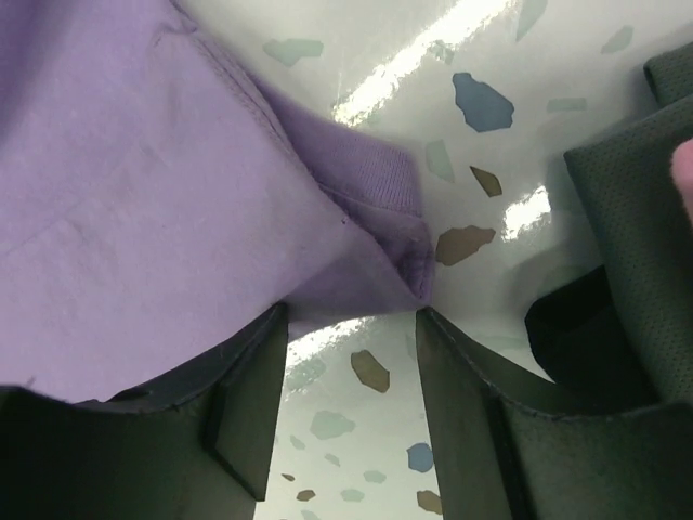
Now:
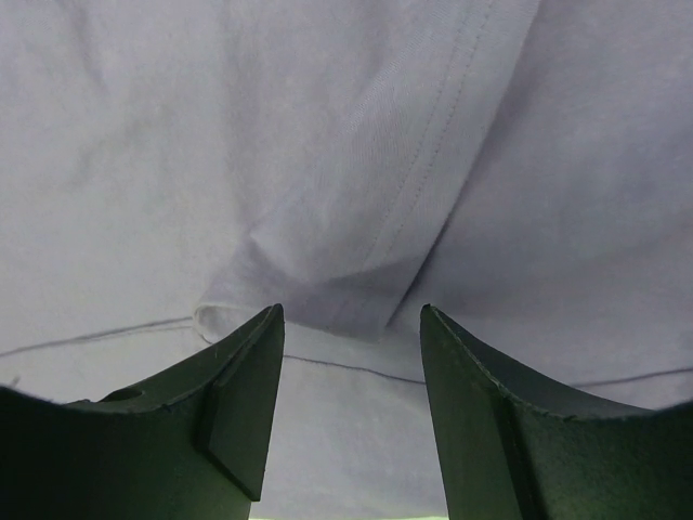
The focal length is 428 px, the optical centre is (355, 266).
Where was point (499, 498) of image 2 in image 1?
on the gripper
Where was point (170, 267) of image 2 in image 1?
hidden
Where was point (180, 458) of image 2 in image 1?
on the gripper
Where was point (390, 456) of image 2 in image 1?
out of view
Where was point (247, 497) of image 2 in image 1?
on the gripper
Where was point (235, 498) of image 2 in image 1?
on the gripper
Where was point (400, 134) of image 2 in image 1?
hidden
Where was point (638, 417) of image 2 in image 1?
on the gripper
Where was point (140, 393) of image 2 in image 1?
on the gripper
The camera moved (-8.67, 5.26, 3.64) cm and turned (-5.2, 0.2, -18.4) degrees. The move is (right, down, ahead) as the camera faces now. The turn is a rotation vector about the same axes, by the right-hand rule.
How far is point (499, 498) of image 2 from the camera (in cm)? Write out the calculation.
In image 1: it moves with the camera, so can't triangulate
Depth ~ 7.2 cm
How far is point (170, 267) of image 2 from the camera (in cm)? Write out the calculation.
In image 1: hidden, so can't triangulate
Depth ~ 19.8 cm
